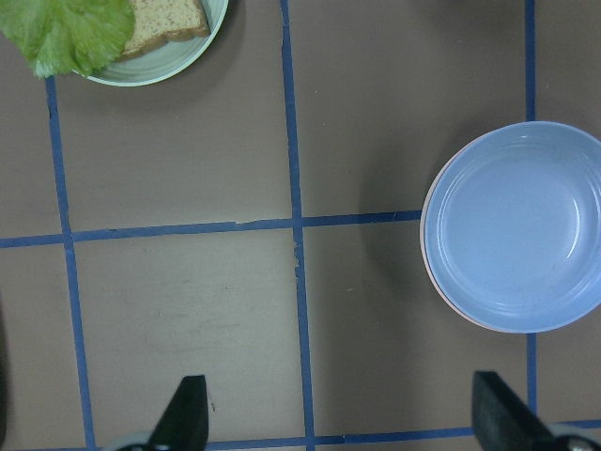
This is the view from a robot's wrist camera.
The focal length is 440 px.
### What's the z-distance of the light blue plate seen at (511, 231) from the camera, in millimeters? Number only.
444

